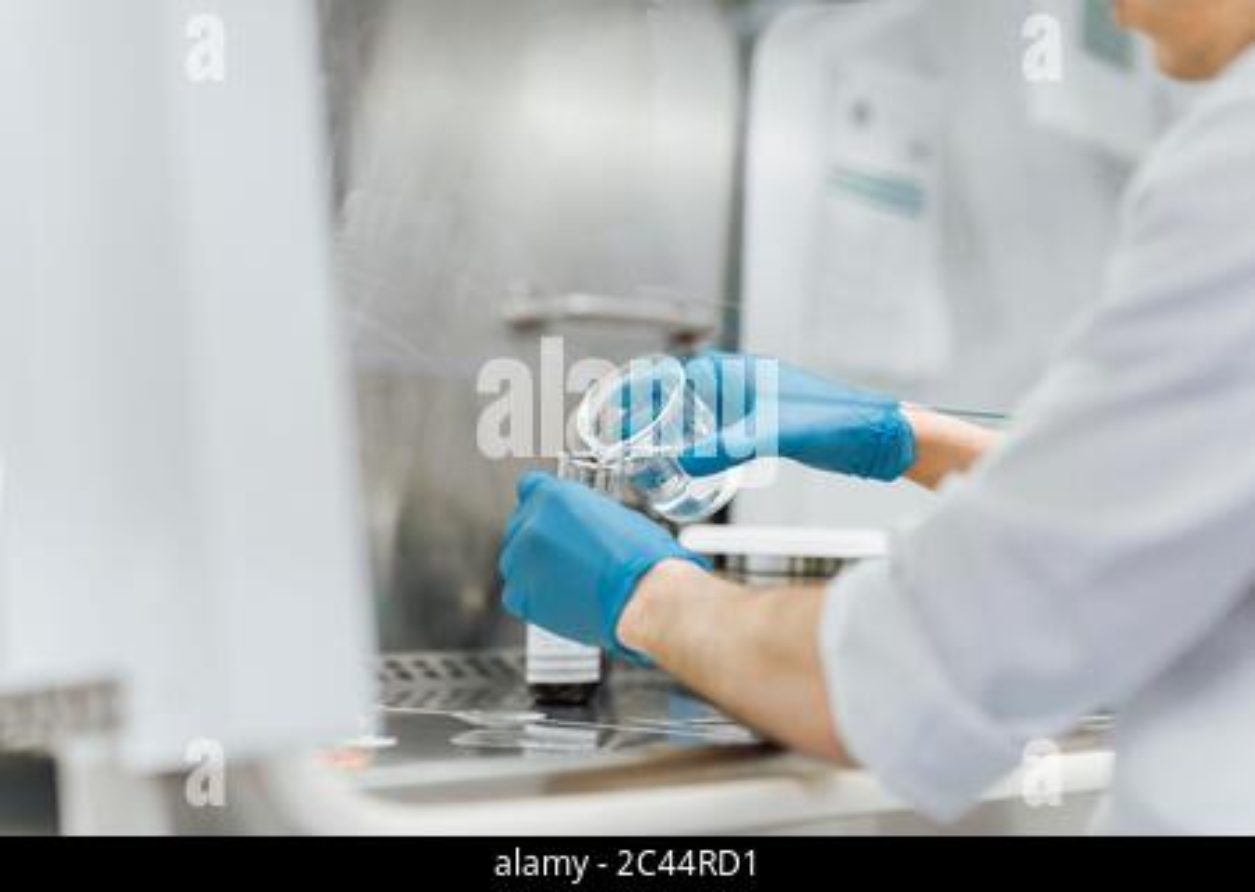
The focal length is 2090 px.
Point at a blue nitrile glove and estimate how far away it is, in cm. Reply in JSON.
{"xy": [796, 419], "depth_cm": 138.2}
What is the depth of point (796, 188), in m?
1.776
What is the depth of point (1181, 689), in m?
1.046
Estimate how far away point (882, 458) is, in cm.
140.0
